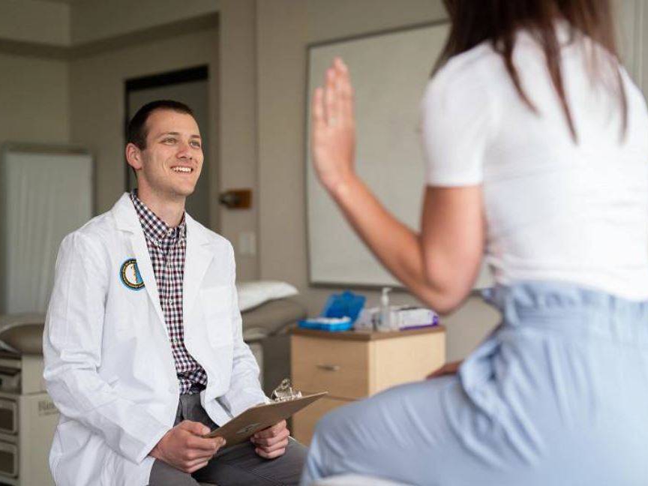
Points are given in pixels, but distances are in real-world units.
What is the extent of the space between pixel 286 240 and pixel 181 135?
293 cm

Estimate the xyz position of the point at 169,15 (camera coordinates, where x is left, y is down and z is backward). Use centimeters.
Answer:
(100, -147, -637)

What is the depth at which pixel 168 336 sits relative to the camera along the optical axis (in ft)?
7.74

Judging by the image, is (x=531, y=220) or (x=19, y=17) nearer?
(x=531, y=220)

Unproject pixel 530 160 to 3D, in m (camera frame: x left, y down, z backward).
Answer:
(-0.24, -0.10, -1.14)

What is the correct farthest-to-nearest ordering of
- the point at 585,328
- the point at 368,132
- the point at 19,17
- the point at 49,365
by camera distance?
the point at 19,17, the point at 368,132, the point at 49,365, the point at 585,328

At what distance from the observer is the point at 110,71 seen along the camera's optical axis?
7419 millimetres

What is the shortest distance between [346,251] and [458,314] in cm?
75

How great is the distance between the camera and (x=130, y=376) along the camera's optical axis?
7.56ft

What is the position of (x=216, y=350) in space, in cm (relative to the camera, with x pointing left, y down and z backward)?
(27, 27, -248)

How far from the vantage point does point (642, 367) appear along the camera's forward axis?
44.6 inches

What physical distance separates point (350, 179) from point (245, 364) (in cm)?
145

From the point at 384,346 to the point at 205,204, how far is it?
2845 millimetres

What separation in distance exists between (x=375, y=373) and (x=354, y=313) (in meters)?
0.38

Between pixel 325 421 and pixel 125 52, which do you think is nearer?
pixel 325 421

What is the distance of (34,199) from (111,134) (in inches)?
30.3

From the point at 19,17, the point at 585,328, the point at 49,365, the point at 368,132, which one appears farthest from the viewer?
the point at 19,17

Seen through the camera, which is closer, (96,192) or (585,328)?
(585,328)

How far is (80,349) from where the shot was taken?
2269 mm

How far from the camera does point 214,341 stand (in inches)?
98.0

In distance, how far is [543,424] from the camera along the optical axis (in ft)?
3.64

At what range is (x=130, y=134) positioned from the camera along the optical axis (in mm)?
2640

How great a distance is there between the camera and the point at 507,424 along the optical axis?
1116 millimetres
